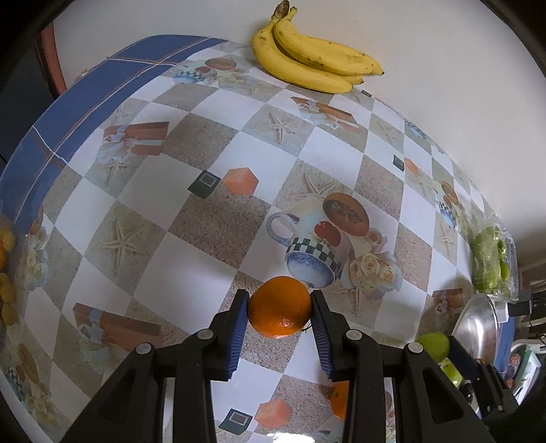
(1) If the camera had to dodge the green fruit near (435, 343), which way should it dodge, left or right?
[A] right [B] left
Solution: B
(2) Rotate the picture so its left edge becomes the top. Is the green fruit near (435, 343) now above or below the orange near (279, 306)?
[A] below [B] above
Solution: A
